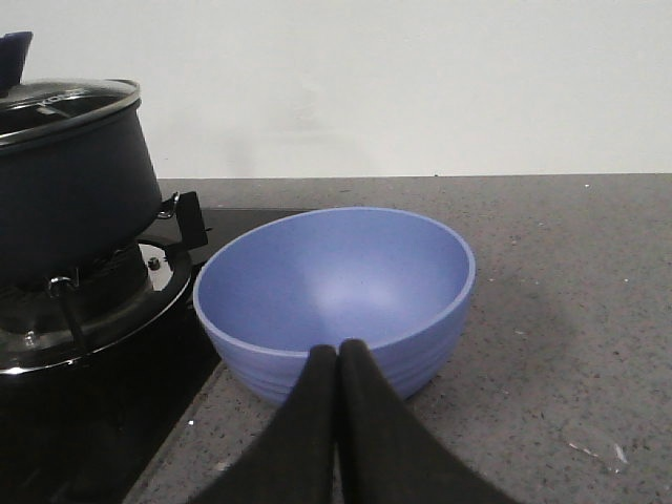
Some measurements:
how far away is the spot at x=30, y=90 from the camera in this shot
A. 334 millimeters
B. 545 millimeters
A.

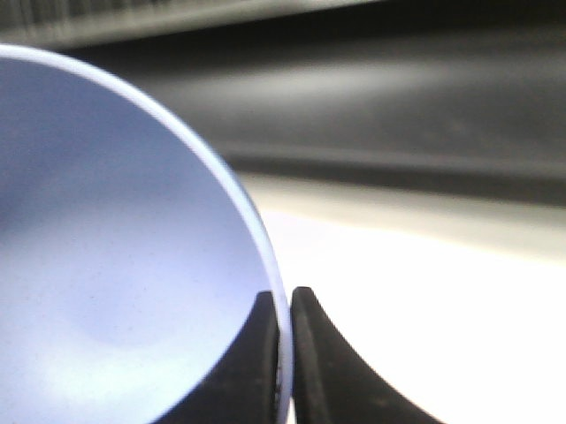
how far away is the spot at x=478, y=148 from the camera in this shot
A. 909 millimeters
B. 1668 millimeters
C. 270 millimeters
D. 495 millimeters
C.

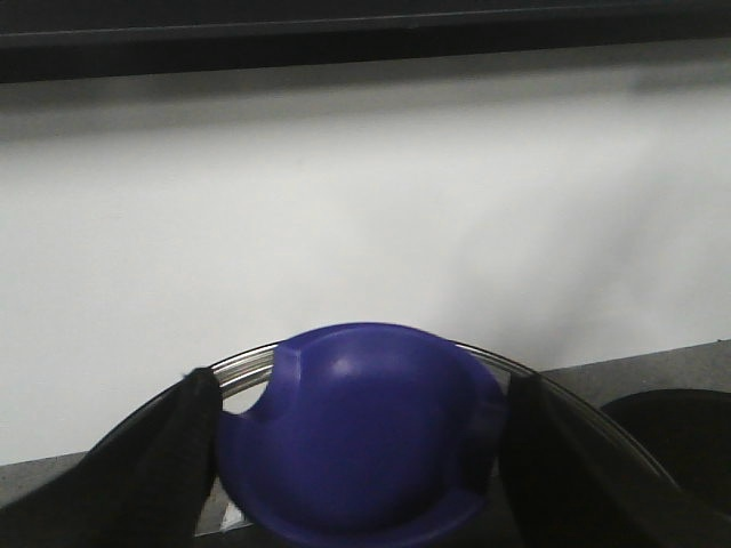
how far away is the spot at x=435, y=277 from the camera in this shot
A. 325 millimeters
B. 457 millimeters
B.

